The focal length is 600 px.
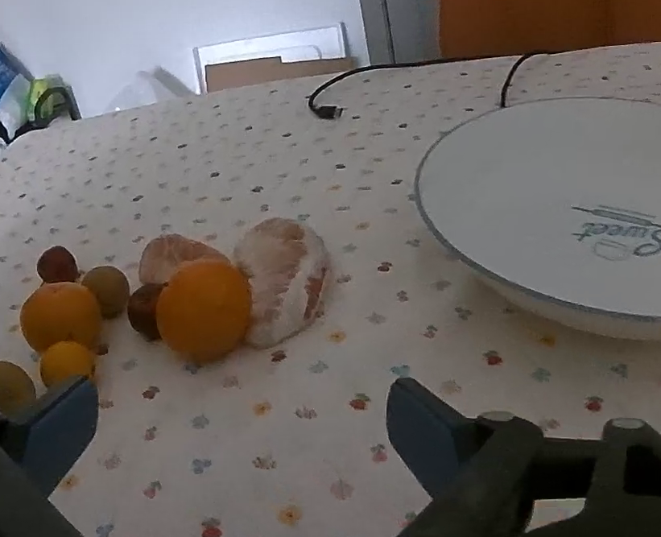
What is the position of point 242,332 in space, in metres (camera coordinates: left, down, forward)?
(0.035, 0.026, 0.243)

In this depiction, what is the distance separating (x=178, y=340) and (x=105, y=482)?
66mm

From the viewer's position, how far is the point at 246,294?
24.4 cm

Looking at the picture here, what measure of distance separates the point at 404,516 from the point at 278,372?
0.084 m

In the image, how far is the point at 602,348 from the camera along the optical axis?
22.0 cm

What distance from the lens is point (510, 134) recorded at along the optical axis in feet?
1.049

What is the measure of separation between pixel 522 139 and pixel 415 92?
0.568 feet

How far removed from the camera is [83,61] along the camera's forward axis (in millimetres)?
1715

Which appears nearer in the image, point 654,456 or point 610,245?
point 654,456

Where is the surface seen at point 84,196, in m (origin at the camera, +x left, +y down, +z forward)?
(0.181, -0.053, 0.417)

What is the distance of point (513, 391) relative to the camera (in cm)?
21.2

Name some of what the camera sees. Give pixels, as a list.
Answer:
- white plate (618, 310)

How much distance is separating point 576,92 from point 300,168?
22.5 centimetres

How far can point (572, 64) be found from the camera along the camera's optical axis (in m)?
0.477

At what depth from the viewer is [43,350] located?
0.247 meters

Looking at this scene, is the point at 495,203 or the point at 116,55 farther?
the point at 116,55

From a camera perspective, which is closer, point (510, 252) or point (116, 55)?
point (510, 252)

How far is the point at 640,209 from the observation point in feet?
0.929
